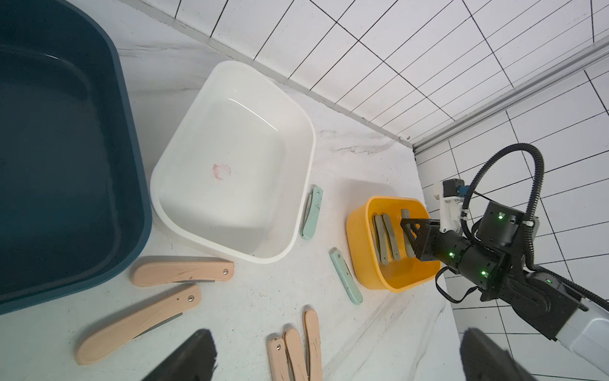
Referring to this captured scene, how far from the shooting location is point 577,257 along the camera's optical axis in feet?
1.655

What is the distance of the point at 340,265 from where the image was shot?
1.415 feet

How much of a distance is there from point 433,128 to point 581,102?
34.0 centimetres

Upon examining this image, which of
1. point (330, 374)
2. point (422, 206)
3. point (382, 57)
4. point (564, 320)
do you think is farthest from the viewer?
point (422, 206)

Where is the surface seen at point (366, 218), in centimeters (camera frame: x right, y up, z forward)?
(10.7, -4.5, 42.1)

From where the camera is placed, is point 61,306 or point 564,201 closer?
point 61,306

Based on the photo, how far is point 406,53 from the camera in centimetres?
51.5

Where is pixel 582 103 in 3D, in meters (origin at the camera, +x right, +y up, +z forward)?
(0.659, 0.195, 0.537)

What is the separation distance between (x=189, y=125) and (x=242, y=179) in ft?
0.342

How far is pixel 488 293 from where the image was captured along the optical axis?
0.341 meters

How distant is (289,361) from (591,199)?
2.325ft

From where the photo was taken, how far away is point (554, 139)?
57.0 cm

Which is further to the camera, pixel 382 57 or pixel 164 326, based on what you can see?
pixel 382 57

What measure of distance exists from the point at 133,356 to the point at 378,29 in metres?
0.556

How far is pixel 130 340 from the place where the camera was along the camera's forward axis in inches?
9.95

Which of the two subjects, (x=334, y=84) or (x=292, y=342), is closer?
(x=292, y=342)

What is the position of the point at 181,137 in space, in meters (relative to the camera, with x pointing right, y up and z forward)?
(-0.126, 0.051, 0.283)

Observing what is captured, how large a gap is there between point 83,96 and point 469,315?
88.3cm

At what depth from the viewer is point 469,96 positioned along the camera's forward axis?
652 mm

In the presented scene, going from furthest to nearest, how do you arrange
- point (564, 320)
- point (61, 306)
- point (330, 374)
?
point (330, 374)
point (564, 320)
point (61, 306)

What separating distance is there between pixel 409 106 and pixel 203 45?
506mm

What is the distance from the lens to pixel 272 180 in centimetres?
41.1

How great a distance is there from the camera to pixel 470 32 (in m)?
0.481
